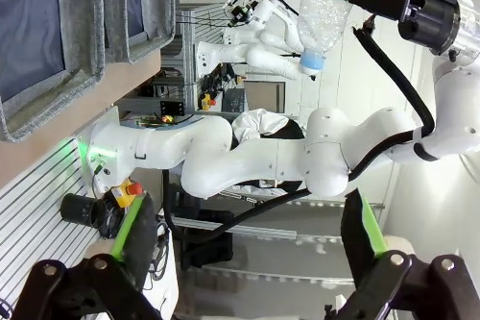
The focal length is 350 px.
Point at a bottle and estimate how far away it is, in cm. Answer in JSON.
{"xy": [324, 14], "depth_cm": 40.0}
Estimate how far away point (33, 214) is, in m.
0.711
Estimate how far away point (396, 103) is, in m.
3.309
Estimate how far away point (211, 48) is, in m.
1.983
